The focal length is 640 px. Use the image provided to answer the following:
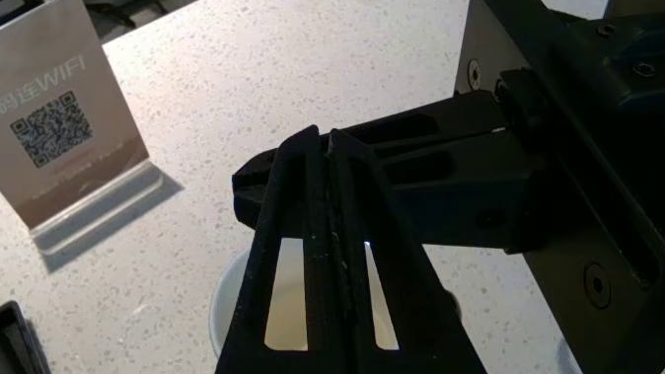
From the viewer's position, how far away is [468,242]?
0.17 m

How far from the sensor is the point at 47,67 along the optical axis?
366mm

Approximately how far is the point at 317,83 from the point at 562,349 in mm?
263

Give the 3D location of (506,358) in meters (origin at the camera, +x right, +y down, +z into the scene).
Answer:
(0.099, 0.098, 0.377)

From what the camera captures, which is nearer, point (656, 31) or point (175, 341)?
point (656, 31)

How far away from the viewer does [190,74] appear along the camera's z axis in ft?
1.73

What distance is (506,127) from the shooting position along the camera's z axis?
0.17 meters

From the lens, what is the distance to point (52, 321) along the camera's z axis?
401 millimetres

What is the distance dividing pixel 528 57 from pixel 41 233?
377 millimetres

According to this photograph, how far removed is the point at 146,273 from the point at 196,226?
4.8 centimetres

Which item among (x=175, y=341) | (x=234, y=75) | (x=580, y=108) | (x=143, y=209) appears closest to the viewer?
(x=580, y=108)

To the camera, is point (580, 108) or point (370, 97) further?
point (370, 97)

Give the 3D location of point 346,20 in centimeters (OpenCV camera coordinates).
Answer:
(1.2, -14.3, 55.2)

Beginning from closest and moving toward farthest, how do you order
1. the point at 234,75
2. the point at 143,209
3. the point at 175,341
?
the point at 175,341, the point at 143,209, the point at 234,75

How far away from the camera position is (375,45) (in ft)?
1.75

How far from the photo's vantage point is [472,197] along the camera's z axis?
6.22 inches

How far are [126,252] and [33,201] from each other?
7.2 cm

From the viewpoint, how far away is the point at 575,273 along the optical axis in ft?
0.52

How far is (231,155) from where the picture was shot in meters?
0.47

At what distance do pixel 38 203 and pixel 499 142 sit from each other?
35.6cm

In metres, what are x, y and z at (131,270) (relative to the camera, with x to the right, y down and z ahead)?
(-0.135, 0.056, 0.421)

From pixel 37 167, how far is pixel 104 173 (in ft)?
0.17

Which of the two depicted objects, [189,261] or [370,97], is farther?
[370,97]
